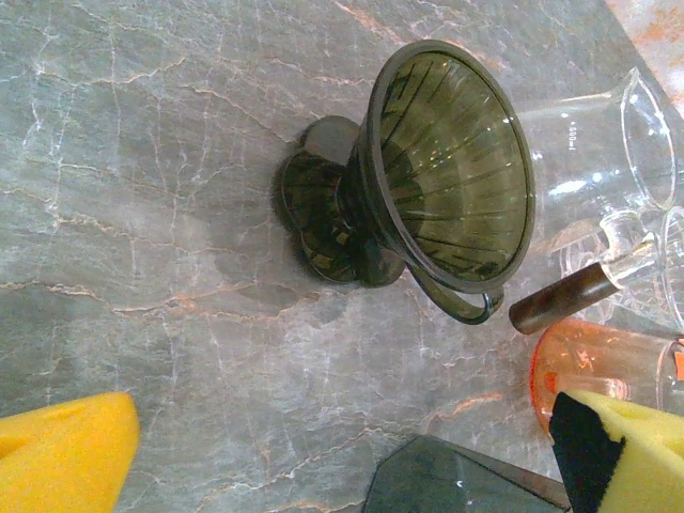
In image terms, to be aligned with the gripper, the dark dripper must travel to the left.
The side of the image the dark dripper must move toward to reach the glassware is the right.
the dark dripper is the destination; in depth from the camera, the glassware goes closer
